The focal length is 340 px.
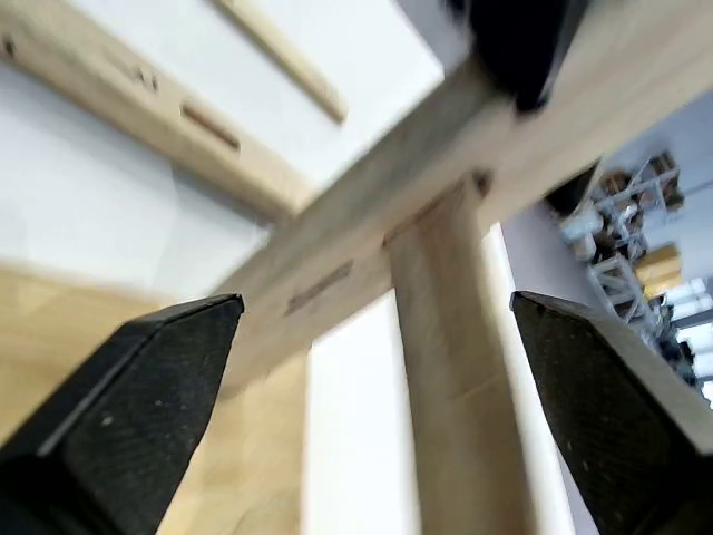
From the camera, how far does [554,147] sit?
103mm

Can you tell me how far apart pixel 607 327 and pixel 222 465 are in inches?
6.55

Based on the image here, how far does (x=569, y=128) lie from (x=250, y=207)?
0.190 m

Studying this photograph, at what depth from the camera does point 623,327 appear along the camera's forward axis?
6.8 centimetres

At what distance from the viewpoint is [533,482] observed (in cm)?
6.9

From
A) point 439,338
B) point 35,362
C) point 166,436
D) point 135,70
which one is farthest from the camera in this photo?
point 135,70

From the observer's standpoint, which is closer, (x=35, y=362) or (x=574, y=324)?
(x=574, y=324)

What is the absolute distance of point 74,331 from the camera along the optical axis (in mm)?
134

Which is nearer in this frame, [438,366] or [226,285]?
[438,366]

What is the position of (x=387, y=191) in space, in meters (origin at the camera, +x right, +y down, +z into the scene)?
(0.005, -0.028, 0.101)

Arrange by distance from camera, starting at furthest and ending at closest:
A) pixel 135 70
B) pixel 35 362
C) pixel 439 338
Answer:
1. pixel 135 70
2. pixel 35 362
3. pixel 439 338

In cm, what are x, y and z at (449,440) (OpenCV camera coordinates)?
(1.8, 3.6, 7.8)

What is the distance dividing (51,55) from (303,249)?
0.150 m

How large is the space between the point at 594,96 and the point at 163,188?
201mm

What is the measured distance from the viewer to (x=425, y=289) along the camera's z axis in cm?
9.7

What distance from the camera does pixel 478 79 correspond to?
0.291 ft

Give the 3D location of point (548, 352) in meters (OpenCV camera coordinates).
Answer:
(0.043, 0.016, 0.081)

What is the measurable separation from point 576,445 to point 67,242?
0.645ft

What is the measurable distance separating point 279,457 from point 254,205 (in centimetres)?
15.4

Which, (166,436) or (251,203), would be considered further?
(251,203)

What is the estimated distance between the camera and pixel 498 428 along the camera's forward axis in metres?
0.074

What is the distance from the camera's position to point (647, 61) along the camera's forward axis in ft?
0.282

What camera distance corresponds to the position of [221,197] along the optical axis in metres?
0.216
